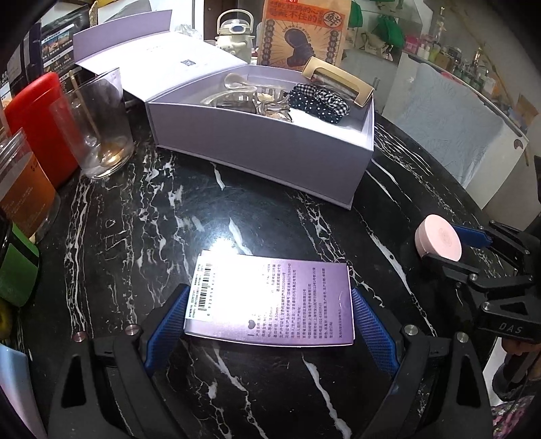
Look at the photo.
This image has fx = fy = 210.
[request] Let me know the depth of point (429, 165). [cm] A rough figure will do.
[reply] I'd say 24 cm.
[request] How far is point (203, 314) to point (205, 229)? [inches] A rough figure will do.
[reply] Roughly 3 in in a straight line.
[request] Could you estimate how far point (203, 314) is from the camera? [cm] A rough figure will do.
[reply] Roughly 9 cm from the viewpoint.
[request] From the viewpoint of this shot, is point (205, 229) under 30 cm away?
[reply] Yes.
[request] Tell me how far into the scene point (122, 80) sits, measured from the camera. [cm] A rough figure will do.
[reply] Roughly 15 cm from the viewpoint.
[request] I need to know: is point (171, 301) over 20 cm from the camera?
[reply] No.
